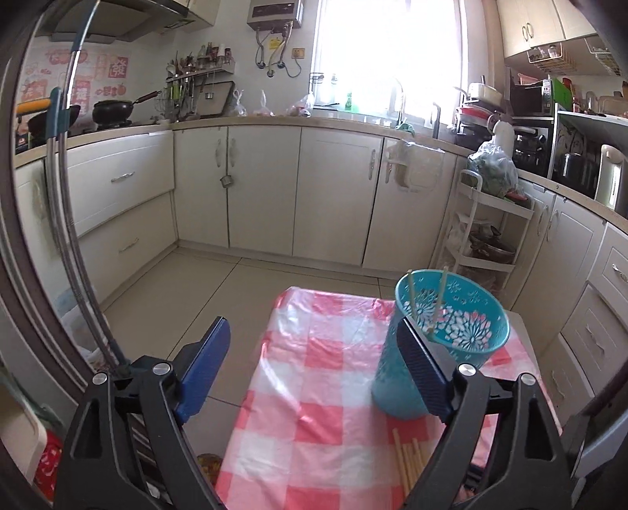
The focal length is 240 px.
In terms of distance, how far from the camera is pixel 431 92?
1253mm

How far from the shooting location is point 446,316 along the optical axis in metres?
0.27

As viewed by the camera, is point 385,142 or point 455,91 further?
point 455,91

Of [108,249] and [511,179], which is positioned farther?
[108,249]

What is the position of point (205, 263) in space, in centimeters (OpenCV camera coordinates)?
(-61.0, 4.7, 128.3)

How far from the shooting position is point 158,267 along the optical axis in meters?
1.18

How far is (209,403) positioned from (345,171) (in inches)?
41.95

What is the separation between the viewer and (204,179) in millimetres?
1145

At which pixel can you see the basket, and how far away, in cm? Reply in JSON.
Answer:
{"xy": [451, 337], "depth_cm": 25.9}

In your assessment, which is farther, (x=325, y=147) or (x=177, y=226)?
(x=177, y=226)

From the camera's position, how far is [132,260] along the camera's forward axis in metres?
0.97

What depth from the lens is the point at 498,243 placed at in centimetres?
87.2

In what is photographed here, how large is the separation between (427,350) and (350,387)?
0.791 ft

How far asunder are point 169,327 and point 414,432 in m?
0.95

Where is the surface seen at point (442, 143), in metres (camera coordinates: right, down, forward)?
(0.602, -0.511, 0.910)

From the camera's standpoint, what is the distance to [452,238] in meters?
0.95

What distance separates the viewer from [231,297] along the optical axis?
106.5 cm

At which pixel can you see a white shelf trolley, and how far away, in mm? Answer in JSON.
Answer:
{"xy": [483, 235], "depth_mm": 948}

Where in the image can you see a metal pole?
(75, 235)

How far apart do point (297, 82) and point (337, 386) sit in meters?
1.67
